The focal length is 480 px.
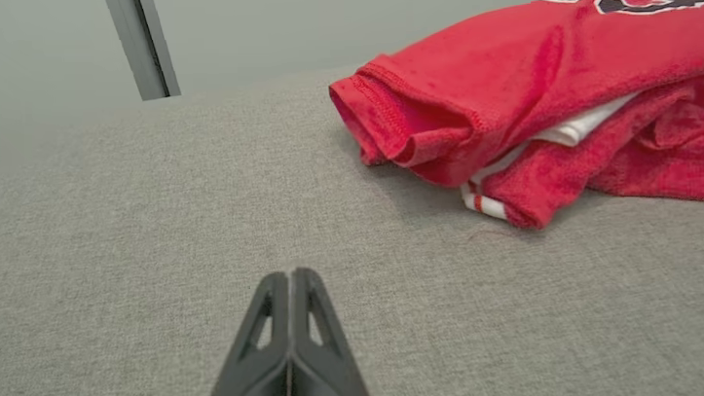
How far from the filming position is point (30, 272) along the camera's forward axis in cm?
22.3

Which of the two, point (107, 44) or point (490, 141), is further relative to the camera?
point (107, 44)

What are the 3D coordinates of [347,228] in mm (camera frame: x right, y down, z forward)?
(-3, 15, 242)

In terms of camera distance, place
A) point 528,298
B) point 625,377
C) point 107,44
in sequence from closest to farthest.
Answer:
point 625,377, point 528,298, point 107,44

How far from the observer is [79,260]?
0.752 ft

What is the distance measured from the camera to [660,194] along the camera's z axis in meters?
0.255

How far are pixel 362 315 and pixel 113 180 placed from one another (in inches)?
7.64

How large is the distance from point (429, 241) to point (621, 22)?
148mm

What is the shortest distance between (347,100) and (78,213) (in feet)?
0.556

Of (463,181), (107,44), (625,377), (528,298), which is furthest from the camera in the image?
(107,44)

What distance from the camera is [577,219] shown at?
0.802 ft

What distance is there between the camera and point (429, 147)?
21.8cm

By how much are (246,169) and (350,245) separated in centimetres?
9.7

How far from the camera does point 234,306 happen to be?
7.98 inches

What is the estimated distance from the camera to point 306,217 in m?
0.251

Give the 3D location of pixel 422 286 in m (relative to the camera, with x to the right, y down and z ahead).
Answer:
(0.029, 0.038, 0.211)

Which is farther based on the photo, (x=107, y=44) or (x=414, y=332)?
(x=107, y=44)

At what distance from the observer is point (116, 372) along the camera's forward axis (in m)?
0.177

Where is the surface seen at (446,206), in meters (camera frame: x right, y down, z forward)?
(0.046, 0.005, 0.255)

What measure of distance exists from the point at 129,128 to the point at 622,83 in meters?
0.322

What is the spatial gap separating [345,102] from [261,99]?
0.131 metres

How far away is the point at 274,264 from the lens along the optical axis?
223 mm

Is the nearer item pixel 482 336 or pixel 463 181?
pixel 482 336
